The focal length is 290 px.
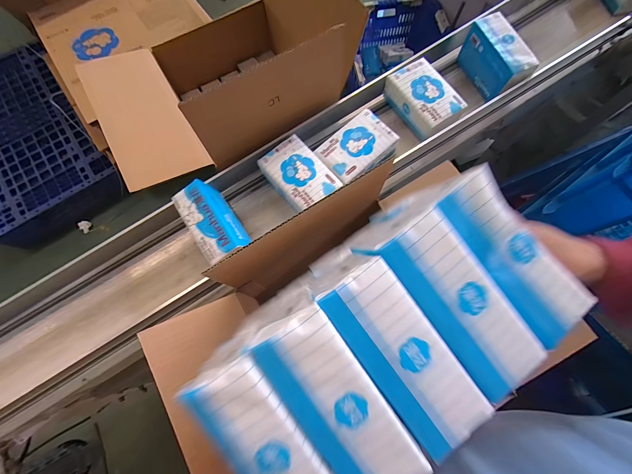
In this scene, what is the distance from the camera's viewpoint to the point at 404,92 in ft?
1.748

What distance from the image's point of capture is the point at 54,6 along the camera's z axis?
42.38 inches

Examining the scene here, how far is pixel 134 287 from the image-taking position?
0.490m

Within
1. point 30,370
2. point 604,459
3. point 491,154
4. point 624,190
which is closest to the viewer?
point 604,459

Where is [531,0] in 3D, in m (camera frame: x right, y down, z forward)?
(0.458, -0.503, 0.606)

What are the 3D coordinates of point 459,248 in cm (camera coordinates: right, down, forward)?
(10.9, 0.9, 21.8)

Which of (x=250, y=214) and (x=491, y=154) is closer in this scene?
(x=250, y=214)

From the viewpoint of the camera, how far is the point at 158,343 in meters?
0.359

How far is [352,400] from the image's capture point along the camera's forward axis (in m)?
0.193

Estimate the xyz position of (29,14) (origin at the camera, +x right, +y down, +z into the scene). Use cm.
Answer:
(-106.5, -82.4, 105.9)

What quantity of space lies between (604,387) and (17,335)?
1144mm

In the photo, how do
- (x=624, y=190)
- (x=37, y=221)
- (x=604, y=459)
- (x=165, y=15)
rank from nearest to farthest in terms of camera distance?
1. (x=604, y=459)
2. (x=624, y=190)
3. (x=165, y=15)
4. (x=37, y=221)

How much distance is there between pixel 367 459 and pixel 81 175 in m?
1.518

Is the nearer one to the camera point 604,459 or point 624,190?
point 604,459

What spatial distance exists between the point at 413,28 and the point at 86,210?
1644 mm

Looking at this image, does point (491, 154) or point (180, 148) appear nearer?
point (180, 148)

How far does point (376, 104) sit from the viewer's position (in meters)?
0.599

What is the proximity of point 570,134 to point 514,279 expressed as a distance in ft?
3.045

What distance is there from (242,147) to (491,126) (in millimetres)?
484

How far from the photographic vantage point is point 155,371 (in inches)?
13.42

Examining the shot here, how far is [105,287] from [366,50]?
1377 mm

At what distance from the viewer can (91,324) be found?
1.624 feet

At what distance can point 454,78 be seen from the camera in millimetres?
607
